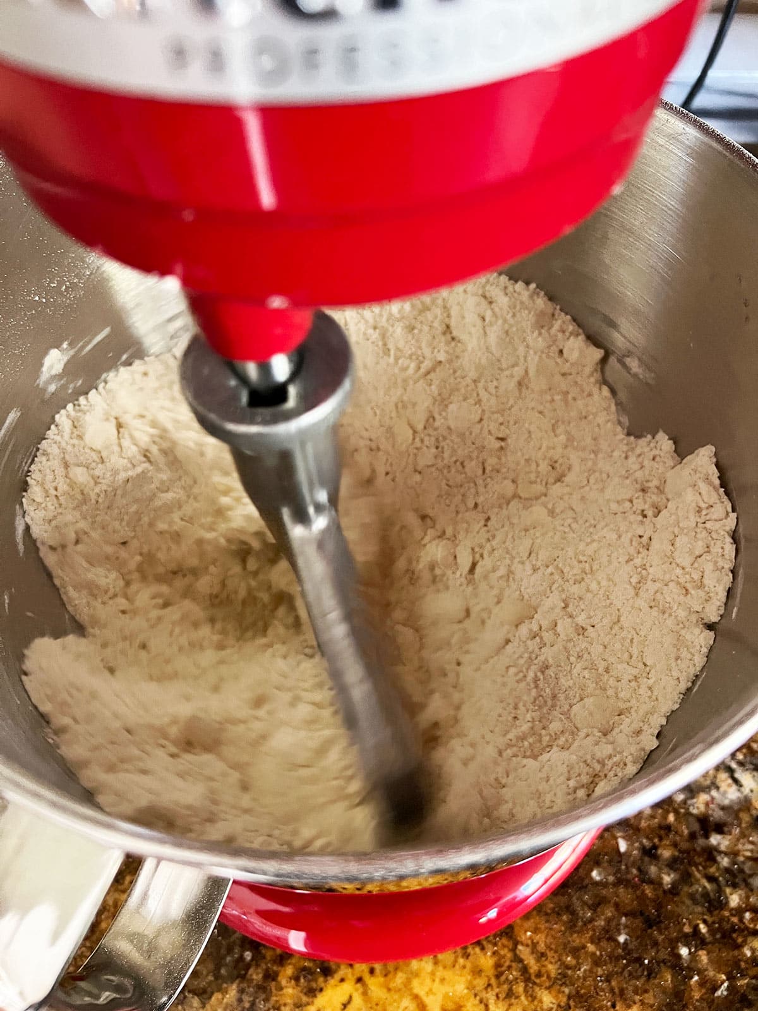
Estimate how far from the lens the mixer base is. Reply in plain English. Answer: Somewhere near 56.9 centimetres.
